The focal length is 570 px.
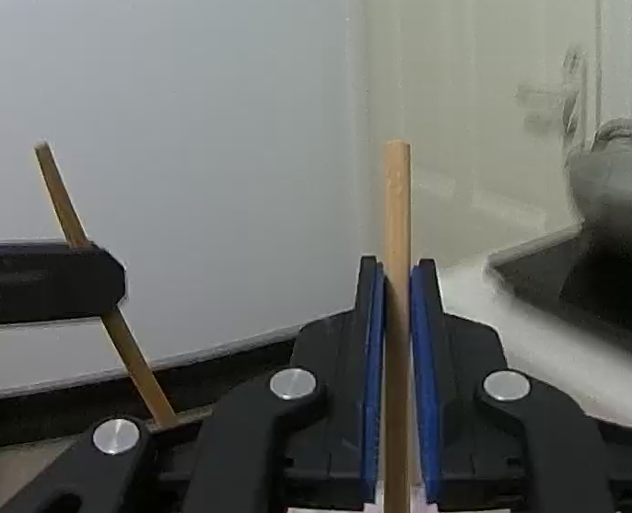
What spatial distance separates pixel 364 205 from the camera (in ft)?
5.941

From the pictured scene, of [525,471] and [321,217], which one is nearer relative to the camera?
[525,471]

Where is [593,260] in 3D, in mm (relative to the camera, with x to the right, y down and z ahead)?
(311, 14, 593)

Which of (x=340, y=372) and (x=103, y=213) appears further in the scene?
(x=103, y=213)

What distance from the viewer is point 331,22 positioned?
1.600m

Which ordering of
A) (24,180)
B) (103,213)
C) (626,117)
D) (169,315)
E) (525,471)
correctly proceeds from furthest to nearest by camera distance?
1. (169,315)
2. (103,213)
3. (24,180)
4. (626,117)
5. (525,471)

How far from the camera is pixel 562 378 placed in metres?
0.474

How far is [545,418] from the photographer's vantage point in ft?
0.246

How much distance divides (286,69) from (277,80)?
41mm

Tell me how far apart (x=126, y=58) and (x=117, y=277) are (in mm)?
1455

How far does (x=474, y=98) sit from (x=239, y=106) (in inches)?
27.33

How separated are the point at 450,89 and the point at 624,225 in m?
0.871

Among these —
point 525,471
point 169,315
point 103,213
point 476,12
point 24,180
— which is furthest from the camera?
point 169,315

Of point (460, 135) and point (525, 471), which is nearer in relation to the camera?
point (525, 471)

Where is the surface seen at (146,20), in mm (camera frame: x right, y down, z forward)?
(-475, -612, 1402)

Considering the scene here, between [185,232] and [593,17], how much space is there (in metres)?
1.225

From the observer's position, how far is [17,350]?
1.548 m

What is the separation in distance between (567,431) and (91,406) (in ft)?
5.988

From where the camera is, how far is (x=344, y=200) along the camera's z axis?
5.932 feet

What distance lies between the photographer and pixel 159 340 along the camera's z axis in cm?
171.4

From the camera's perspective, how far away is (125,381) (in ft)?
5.555

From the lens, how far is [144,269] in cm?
163.0

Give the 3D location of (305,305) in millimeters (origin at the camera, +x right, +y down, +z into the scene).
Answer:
(-36, 162, 1878)
